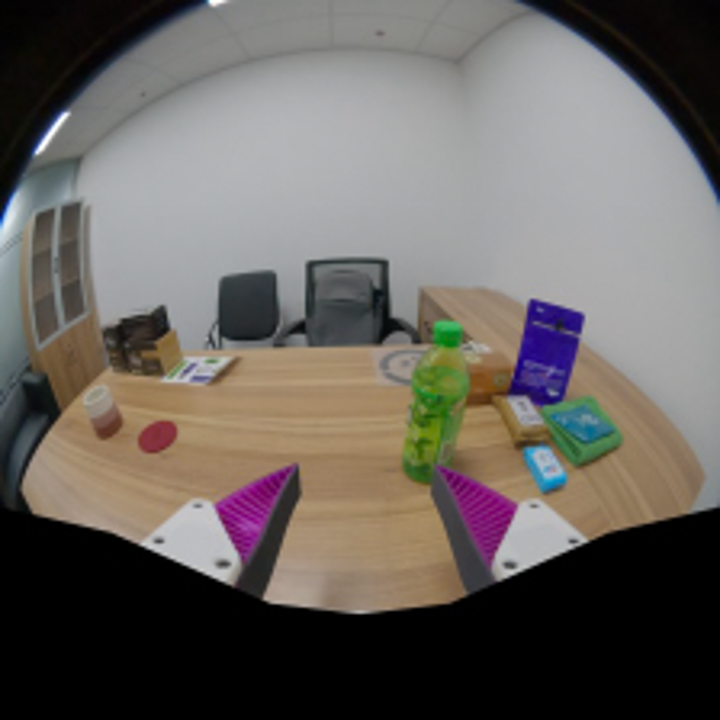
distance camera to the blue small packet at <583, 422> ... 342 mm
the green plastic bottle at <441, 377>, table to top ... 199 mm
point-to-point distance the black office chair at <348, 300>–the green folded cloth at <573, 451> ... 1073 mm
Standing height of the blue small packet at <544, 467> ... 24 mm
